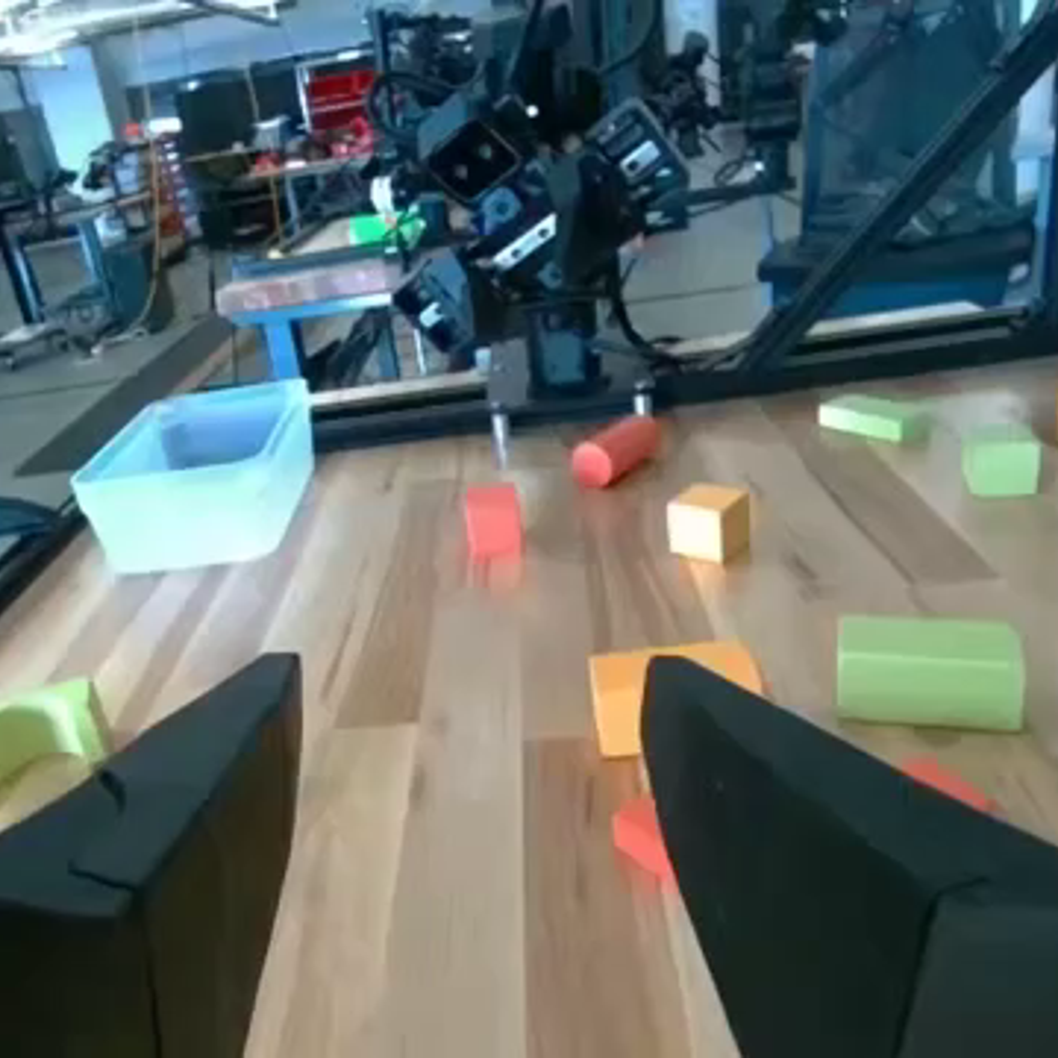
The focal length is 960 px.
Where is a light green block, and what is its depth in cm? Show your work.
Position in the image: (930, 671)
Edge pixels: (929, 724), (933, 621)
Apparent size = √((933 - 929)² + (724 - 621)²) = 103 px
Real size ≈ 3.8 cm
Depth = focal length · real size / apparent size = 960 · 3.8 / 103 = 35.4 cm
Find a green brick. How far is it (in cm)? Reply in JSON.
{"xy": [1000, 445], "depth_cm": 49.2}
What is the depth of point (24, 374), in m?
5.265
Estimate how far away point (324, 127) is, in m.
4.419
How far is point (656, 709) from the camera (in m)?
0.102
